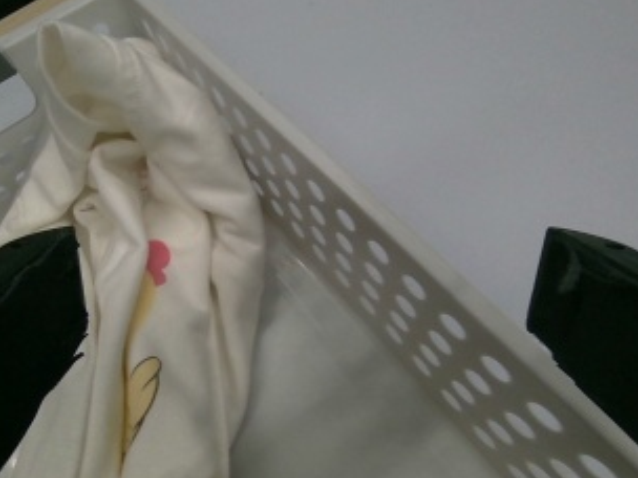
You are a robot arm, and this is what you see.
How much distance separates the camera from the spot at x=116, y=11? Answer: approximately 20 cm
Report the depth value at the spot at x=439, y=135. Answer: approximately 25 cm
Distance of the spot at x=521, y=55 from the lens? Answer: approximately 27 cm
